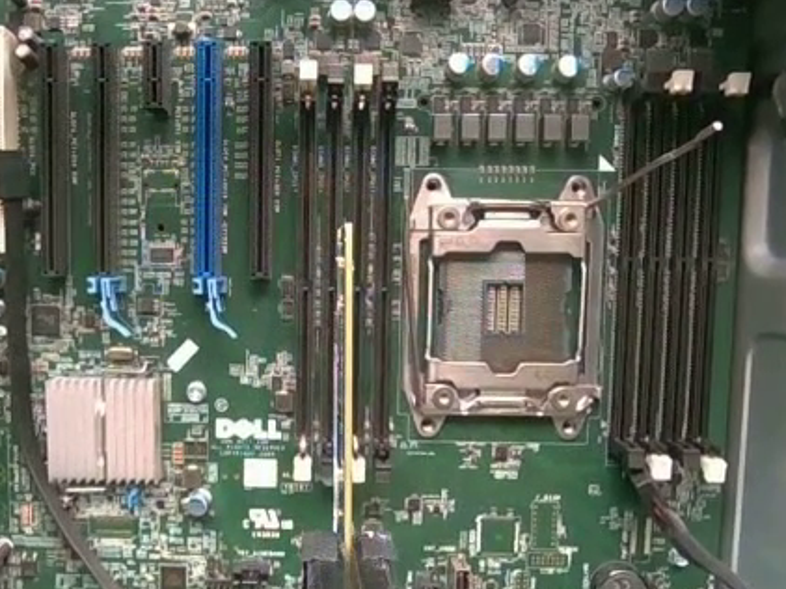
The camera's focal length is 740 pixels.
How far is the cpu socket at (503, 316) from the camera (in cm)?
28.7
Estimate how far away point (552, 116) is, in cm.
27.9
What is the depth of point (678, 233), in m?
0.28
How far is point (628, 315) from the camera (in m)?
0.29
